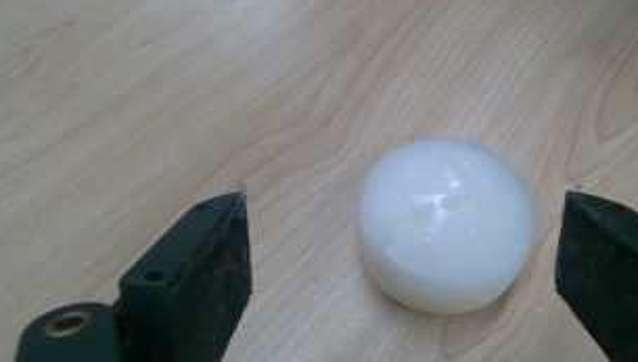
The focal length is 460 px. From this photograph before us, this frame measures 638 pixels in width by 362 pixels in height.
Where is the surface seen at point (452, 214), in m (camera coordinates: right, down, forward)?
(0.047, 0.012, 0.156)

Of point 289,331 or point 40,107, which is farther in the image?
point 40,107

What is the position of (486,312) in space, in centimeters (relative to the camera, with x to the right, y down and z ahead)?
(6.6, 5.2, 17.2)

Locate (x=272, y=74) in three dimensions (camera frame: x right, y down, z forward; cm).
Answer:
(-2.4, -5.6, 24.5)

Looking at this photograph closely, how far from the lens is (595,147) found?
7.89 inches

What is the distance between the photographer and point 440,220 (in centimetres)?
15.5

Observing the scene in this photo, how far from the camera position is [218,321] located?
0.272 feet

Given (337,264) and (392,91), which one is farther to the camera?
(392,91)

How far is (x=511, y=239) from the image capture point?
0.495 feet

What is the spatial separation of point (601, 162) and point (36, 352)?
0.22 m

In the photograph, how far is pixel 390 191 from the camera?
0.16m

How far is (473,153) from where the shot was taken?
16.7cm

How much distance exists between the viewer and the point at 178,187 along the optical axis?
0.22 metres

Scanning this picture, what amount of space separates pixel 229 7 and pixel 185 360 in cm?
24.2

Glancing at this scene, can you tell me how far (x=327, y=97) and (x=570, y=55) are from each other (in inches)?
5.04

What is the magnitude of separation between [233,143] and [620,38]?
0.21 meters

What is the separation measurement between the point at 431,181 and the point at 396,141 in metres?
0.06

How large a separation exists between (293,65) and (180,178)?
3.29 inches

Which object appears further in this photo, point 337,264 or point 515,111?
point 515,111

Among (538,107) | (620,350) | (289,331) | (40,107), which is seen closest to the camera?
(620,350)

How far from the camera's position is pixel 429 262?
151mm

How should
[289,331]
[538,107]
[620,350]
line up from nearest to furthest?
1. [620,350]
2. [289,331]
3. [538,107]

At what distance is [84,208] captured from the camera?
0.720ft
